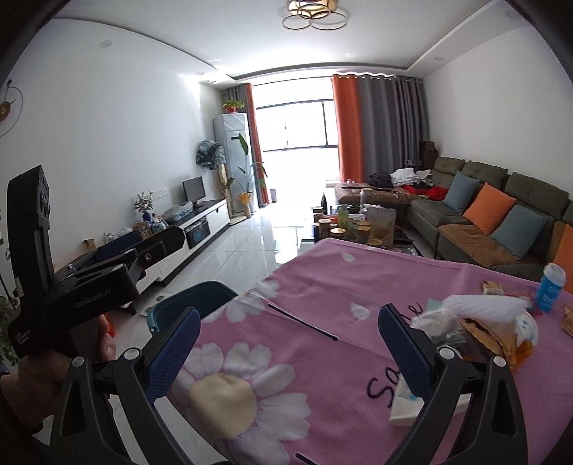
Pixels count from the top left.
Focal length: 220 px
In the real scene, the point at (361, 231) and the point at (119, 161) are separated by 2.1 m, point to point.
The picture puts the point at (206, 160) at a depth of 2.9 m.
When the point at (203, 218) and the point at (361, 231) are compared by distance to the camera, the closer is the point at (361, 231).
Comparing the point at (211, 242) and the point at (119, 161), the more distant object is the point at (211, 242).
From the point at (206, 160) to the point at (211, 242) it is 1.2 m.
